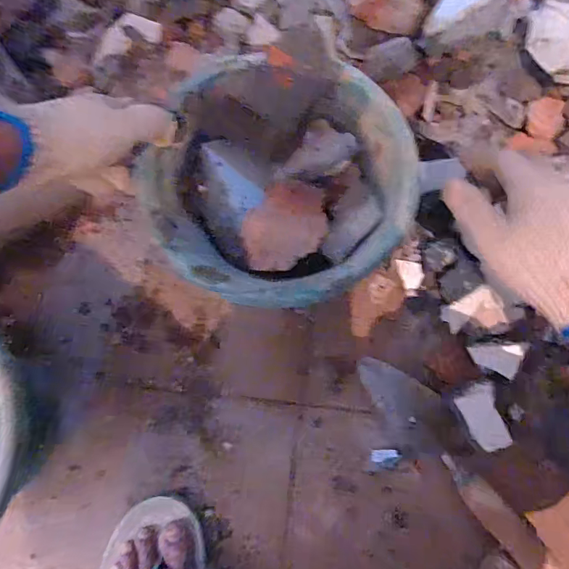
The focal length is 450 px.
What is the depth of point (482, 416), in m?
0.509
